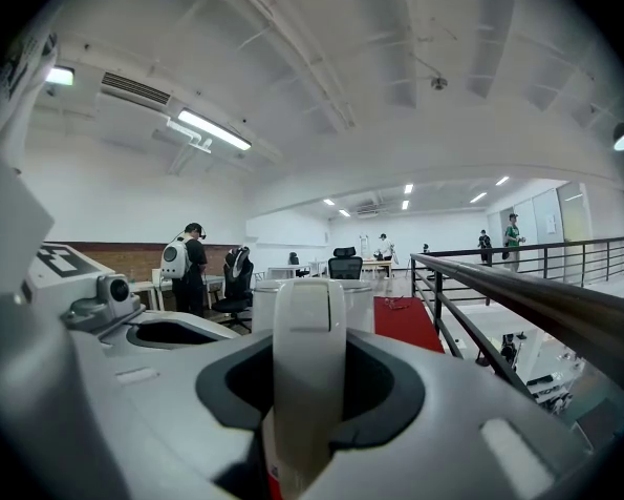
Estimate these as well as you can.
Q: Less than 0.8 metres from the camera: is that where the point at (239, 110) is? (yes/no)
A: No
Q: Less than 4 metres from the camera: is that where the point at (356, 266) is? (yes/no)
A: Yes
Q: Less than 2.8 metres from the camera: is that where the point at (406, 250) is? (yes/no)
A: No
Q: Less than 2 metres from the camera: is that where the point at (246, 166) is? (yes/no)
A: No
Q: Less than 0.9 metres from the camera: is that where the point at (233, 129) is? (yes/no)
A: No
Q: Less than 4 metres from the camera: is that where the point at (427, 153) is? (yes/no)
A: Yes
